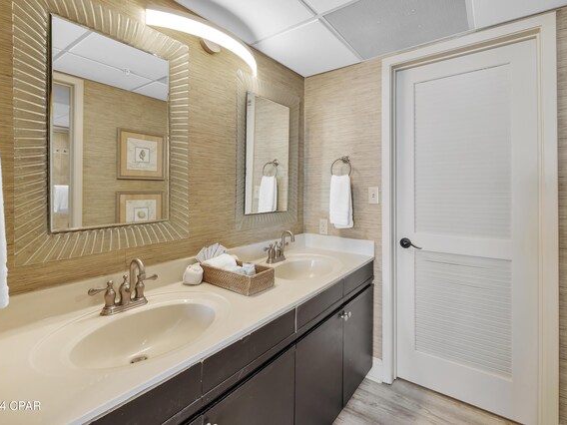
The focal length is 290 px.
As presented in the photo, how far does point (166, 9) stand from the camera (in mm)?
1244

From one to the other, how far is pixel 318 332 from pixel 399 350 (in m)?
0.93

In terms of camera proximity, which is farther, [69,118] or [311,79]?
[311,79]

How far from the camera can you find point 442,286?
1.74 metres

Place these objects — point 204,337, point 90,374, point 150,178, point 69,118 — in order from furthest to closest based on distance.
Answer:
point 150,178
point 69,118
point 204,337
point 90,374

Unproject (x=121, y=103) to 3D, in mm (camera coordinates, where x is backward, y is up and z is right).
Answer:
(-1156, 435, -645)

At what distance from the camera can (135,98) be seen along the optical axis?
1189 millimetres

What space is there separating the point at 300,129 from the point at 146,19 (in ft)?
3.96

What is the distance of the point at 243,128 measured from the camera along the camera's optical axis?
1.68 m

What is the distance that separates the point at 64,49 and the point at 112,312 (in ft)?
3.03

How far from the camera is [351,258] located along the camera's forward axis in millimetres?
1809

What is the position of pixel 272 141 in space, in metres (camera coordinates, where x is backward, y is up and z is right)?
(-1.88, 0.47, -0.07)

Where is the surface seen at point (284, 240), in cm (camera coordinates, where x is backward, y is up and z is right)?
(-197, -20, 1)

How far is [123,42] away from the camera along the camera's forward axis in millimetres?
1146

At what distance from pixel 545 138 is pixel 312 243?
4.79 ft

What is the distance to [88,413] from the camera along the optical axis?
0.56m

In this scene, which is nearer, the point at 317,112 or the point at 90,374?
the point at 90,374

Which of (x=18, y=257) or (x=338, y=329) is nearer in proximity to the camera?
(x=18, y=257)

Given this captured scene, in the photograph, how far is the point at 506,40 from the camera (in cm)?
150

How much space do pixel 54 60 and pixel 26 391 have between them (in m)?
0.99

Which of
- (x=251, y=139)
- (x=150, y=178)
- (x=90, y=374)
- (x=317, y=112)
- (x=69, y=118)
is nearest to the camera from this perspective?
(x=90, y=374)

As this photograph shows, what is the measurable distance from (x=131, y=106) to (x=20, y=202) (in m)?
0.52

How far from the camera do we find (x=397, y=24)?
148cm
